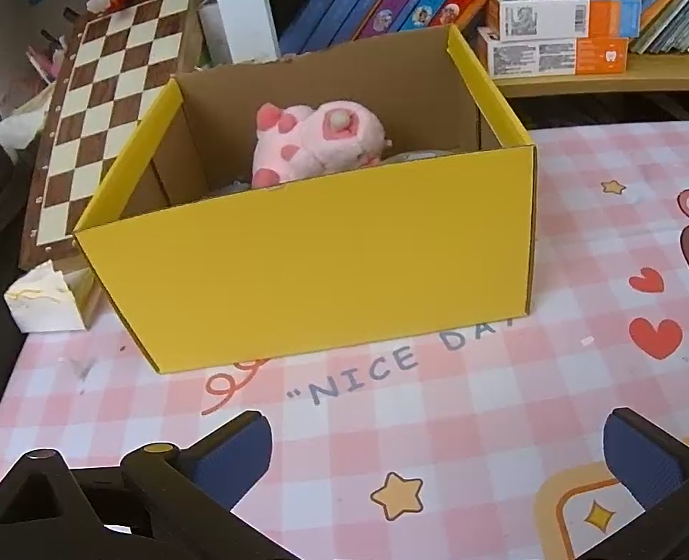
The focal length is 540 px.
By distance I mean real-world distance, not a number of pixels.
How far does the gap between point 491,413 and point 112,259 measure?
21.8 centimetres

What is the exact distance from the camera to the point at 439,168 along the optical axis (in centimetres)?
24.3

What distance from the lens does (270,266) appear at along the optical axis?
11.00 inches

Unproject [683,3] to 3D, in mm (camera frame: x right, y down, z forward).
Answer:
(358, -311, 451)

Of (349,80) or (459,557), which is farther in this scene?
(349,80)

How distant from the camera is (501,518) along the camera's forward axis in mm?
229

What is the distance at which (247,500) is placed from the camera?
26.3 centimetres

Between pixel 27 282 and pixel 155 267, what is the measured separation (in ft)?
0.59

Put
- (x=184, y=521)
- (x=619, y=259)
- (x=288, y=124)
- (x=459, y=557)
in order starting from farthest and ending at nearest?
(x=288, y=124) > (x=619, y=259) > (x=459, y=557) > (x=184, y=521)

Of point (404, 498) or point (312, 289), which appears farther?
point (312, 289)

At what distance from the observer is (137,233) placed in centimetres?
26.2

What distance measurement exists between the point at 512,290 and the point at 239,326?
159 mm

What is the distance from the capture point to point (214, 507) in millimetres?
79

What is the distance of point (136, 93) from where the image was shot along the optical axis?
43.2 centimetres

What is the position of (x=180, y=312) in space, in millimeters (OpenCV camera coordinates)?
(-95, 18, 301)

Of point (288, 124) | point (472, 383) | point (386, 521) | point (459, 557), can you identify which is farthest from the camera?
point (288, 124)

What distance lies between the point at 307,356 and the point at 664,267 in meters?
0.24

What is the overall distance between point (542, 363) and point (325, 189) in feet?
0.51

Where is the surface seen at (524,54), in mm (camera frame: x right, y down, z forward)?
(163, -215, 459)

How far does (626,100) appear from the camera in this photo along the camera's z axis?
52.4 centimetres

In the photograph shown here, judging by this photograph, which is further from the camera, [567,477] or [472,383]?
[472,383]

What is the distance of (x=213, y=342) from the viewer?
1.044ft

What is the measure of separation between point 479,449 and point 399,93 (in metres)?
0.30
